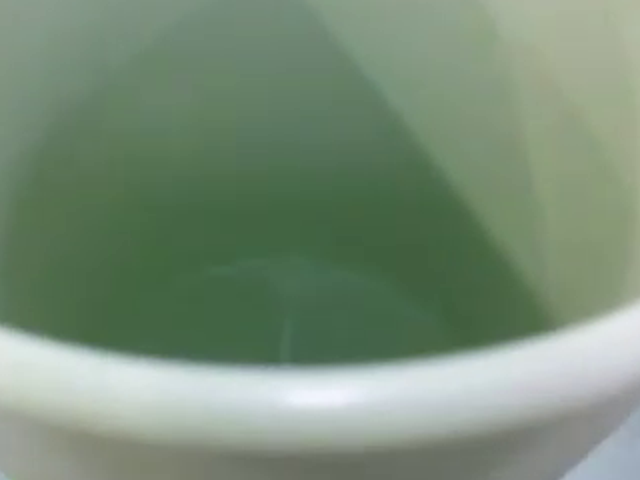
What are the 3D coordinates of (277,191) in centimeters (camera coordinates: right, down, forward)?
(-0.8, -0.9, 13.7)

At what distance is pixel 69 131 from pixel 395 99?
55mm

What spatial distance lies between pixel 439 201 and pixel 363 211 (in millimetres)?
15

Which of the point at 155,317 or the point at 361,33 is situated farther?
the point at 155,317

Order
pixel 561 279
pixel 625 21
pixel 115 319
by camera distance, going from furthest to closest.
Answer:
1. pixel 115 319
2. pixel 561 279
3. pixel 625 21

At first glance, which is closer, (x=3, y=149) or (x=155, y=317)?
(x=3, y=149)

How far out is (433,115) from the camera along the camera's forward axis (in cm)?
12.3

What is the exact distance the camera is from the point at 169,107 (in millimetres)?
122

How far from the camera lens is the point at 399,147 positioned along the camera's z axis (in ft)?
0.42

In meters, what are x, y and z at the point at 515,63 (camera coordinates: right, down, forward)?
(0.031, -0.027, 0.109)

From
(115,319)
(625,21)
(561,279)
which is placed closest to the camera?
(625,21)

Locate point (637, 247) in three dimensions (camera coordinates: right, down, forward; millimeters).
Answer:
(43, 1, 93)

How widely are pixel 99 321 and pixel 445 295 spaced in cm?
6.6

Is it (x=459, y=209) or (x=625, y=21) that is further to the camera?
(x=459, y=209)

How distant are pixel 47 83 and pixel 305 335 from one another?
0.230ft

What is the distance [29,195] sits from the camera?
110 mm

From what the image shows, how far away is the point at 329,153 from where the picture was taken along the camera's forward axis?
0.435 feet

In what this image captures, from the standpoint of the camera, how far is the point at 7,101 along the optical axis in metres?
0.10

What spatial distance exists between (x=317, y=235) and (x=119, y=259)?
0.127 feet

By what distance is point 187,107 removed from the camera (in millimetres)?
123

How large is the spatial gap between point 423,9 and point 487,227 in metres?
0.04

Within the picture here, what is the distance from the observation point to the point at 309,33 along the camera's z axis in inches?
4.70

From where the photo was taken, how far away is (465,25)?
112mm
